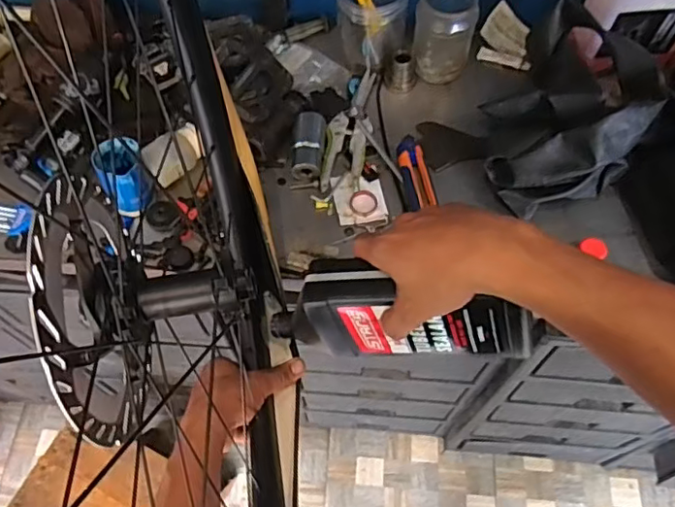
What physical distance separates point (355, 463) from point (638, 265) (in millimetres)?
904

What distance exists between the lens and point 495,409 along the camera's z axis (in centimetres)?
108.8

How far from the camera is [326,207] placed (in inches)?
28.31

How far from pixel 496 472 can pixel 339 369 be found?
0.608m

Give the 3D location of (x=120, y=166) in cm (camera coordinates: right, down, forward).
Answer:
(-25.7, -10.3, 69.0)

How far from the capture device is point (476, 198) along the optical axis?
29.41 inches

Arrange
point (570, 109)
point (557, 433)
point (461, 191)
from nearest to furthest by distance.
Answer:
point (570, 109), point (461, 191), point (557, 433)

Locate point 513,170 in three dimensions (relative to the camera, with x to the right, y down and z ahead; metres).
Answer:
(0.202, -0.095, 0.684)

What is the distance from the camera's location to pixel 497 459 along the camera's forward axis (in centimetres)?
140.1

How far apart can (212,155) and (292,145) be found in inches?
6.90

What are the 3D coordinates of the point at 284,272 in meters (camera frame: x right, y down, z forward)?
(-0.060, 0.022, 0.662)

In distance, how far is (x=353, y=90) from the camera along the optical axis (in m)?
0.800

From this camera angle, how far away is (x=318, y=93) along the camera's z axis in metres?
0.801

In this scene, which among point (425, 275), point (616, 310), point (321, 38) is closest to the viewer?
point (616, 310)

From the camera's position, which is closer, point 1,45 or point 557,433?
point 1,45

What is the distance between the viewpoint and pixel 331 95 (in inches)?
31.34

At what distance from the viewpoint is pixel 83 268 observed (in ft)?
1.021

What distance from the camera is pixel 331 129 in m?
0.760

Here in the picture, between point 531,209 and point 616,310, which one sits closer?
point 616,310

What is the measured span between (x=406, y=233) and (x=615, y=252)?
0.375m

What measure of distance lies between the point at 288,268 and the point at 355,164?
6.62 inches

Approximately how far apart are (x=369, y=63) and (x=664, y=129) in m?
0.376

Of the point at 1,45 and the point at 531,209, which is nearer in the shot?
the point at 531,209
